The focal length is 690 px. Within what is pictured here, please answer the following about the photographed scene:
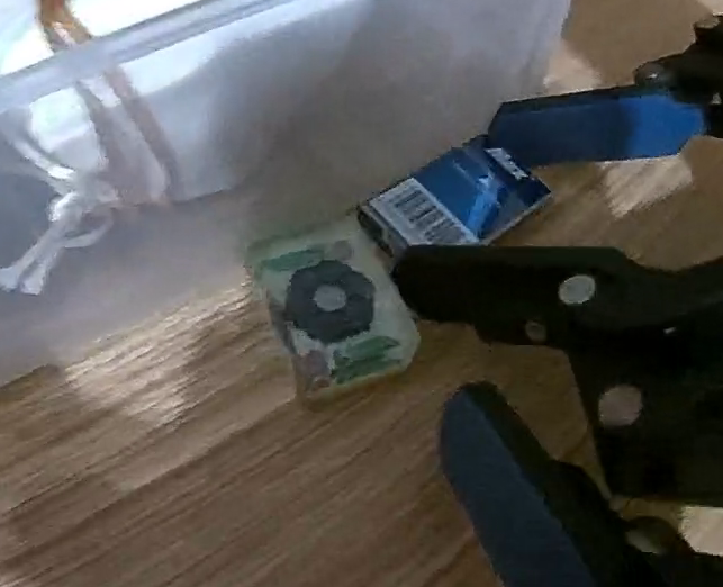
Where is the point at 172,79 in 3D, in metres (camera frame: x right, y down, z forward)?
(-0.027, -0.031, 0.095)

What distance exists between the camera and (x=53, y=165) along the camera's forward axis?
0.302ft

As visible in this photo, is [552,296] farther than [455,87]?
No

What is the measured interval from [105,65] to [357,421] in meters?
0.09

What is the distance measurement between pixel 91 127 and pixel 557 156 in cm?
12.8

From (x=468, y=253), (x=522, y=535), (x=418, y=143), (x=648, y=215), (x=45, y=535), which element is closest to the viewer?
(x=522, y=535)

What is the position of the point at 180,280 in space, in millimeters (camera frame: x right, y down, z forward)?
(-38, -3, 143)

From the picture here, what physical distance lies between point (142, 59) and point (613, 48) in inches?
7.90

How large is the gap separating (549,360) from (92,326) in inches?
4.01

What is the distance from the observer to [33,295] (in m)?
0.11

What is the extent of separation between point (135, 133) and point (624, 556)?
9.0cm

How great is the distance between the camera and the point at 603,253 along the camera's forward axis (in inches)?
4.81

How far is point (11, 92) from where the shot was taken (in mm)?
78

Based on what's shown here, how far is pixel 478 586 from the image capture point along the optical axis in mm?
126

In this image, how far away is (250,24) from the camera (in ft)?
0.32

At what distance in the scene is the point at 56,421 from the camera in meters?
0.13

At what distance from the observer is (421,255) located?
0.15 metres

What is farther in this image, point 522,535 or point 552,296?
point 552,296

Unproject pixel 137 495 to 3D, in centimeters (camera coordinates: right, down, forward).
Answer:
(-4.1, 4.0, 12.5)

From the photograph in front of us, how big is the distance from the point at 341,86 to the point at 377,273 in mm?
43

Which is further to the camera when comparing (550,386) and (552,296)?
(550,386)

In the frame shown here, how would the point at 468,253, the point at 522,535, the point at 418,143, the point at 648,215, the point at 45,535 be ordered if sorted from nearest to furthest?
the point at 522,535
the point at 45,535
the point at 468,253
the point at 418,143
the point at 648,215

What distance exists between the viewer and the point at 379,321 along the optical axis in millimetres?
144
